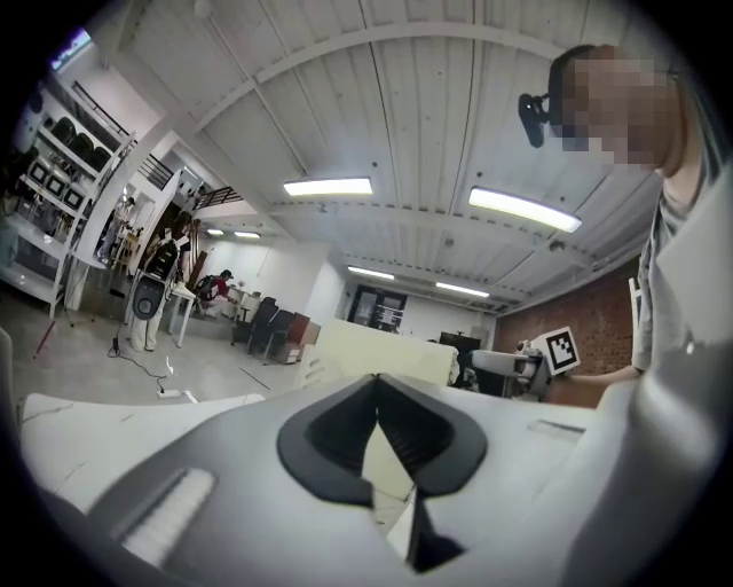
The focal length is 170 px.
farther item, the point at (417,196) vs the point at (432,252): the point at (432,252)
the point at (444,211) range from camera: 210 cm
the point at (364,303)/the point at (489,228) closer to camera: the point at (489,228)
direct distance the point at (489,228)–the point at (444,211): 65 cm
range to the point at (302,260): 396 cm
